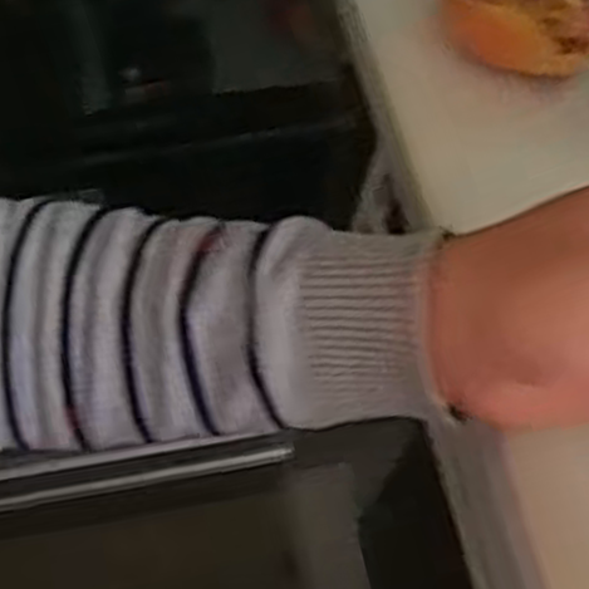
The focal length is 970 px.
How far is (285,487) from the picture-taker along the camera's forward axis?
1.08m

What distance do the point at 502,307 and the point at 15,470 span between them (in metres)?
0.78

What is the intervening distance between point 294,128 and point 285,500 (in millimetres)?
511

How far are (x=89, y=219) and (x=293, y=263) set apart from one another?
9.0 centimetres

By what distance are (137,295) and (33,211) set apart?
0.06 metres

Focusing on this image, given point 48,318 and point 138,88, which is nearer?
point 48,318

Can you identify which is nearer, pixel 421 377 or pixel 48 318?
pixel 421 377

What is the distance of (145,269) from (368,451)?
76.7cm

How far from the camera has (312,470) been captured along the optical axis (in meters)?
1.08

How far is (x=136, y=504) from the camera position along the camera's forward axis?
1046 mm

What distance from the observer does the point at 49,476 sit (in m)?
0.98

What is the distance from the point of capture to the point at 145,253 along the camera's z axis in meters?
0.33

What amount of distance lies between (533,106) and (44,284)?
0.21m

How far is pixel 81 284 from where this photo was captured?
1.090ft

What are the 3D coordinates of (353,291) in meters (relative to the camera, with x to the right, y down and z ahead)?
(0.018, -0.001, 0.296)

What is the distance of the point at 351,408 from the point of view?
0.32 metres

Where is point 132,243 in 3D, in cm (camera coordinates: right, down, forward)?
(-5.7, -1.8, 33.7)

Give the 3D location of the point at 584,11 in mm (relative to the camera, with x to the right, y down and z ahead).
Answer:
(108, -106, 364)

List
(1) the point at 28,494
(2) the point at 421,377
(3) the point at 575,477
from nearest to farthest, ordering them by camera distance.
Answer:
(2) the point at 421,377, (3) the point at 575,477, (1) the point at 28,494

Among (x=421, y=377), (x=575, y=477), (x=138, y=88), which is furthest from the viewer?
(x=138, y=88)

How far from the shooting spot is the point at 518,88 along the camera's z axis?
40.3 centimetres

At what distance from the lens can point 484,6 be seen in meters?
0.36

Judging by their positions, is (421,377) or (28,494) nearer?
(421,377)
